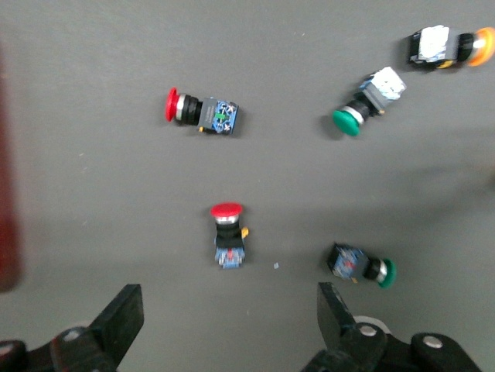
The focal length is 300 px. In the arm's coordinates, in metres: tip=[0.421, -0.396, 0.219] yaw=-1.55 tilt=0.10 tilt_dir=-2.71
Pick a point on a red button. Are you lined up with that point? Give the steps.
Red button: at (227, 232)
Where the gripper would land: (234, 212)
Gap right in the picture ≈ -0.010 m
Gap up in the picture ≈ -0.026 m
Picture right, in the arm's axes = (cos(yaw), sin(yaw)) = (cos(-1.55), sin(-1.55)) = (0.021, -1.000)
Picture up, in the arm's axes = (-sin(yaw), cos(yaw)) = (1.000, 0.021)
Move = gap right × picture right + gap up × picture up = -0.010 × (0.021, -1.000) + (-0.026) × (1.000, 0.021) = (-0.026, 0.009) m
Goal = tip + move = (0.421, -0.396) + (-0.026, 0.009) = (0.395, -0.387) m
Distance to move = √((-0.026)² + 0.009²) = 0.028 m
Lined up (within 0.02 m)? 0.028 ≥ 0.02, so no
